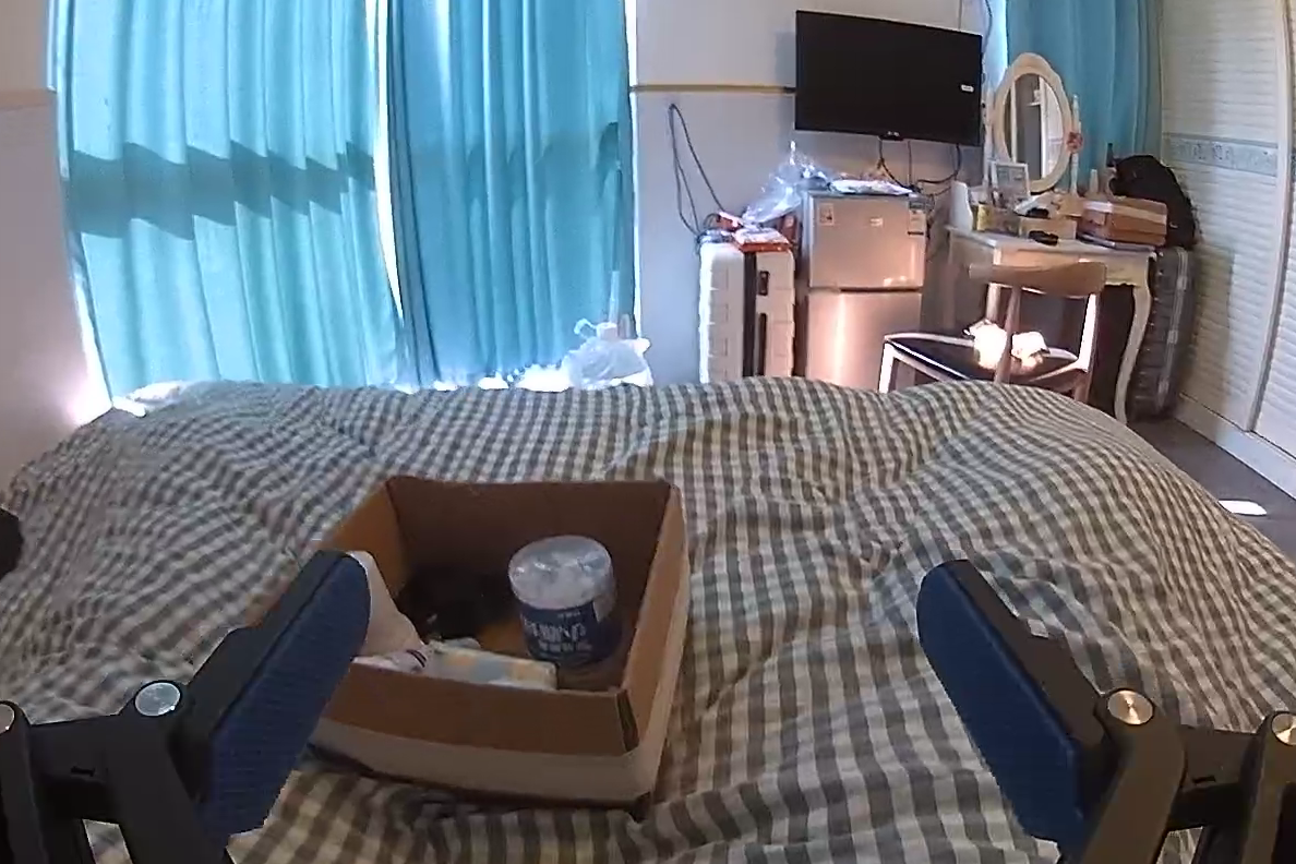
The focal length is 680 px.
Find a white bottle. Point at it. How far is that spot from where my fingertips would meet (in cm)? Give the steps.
Where the fingertips would meet: at (651, 552), depth ≈ 12.9 cm
White bottle: at (565, 586), depth ≈ 36.8 cm
Forward = object depth − fingertip depth = 36.8 − 12.9 = 23.9 cm
Right of the fingertips ≈ -4.7 cm
Down from the fingertips ≈ 8.8 cm
Distance = √(forward² + right² + down²) = √(23.9² + (-4.7)² + 8.8²) = 25.9 cm
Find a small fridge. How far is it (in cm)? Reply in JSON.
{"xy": [862, 246], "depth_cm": 204.3}
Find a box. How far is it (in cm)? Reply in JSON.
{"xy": [589, 743], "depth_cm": 27.4}
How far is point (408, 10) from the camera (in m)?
2.17
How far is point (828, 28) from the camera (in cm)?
208.3
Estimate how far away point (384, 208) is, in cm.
233.0
